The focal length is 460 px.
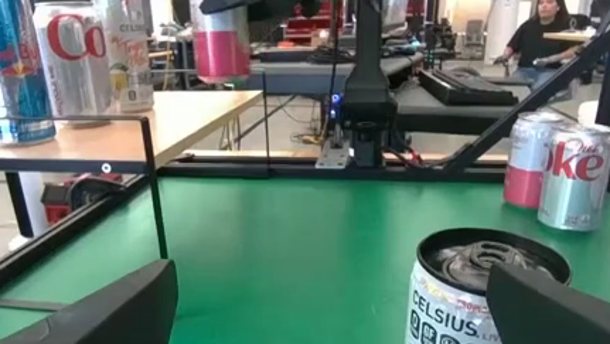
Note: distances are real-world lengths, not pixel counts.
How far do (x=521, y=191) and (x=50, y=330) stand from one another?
61.6 cm

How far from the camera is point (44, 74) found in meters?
0.435

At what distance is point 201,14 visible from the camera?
506 mm

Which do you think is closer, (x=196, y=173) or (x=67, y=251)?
(x=67, y=251)

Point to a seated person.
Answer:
(539, 26)

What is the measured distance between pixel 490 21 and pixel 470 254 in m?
4.073

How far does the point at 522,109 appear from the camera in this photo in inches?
27.46

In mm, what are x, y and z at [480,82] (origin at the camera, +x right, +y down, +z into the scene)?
(395, -200, 1058)

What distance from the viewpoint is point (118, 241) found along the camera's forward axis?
0.543 m

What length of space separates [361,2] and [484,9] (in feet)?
11.281

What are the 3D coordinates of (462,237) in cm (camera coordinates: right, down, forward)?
(6.3, 2.6, 18.5)

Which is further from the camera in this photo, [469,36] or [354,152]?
[469,36]

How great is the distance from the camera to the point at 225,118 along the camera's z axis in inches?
20.83

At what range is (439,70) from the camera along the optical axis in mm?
1206

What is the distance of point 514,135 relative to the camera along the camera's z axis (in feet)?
1.948

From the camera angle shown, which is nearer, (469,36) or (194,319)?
(194,319)

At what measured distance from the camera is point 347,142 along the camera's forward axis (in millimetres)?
851

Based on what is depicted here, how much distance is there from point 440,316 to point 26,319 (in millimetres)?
386
